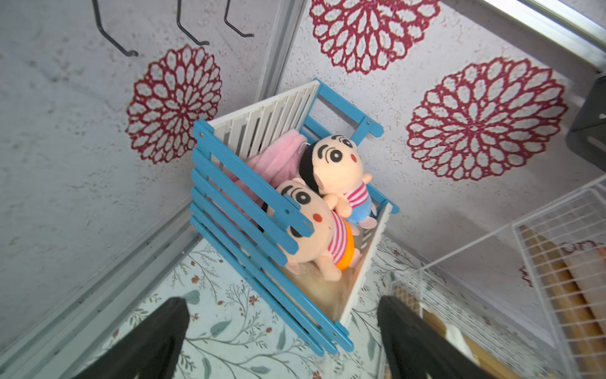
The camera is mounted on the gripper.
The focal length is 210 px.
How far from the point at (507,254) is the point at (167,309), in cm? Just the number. 66.0
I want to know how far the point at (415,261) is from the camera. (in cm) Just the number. 52.2
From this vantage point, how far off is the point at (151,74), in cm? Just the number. 23.7
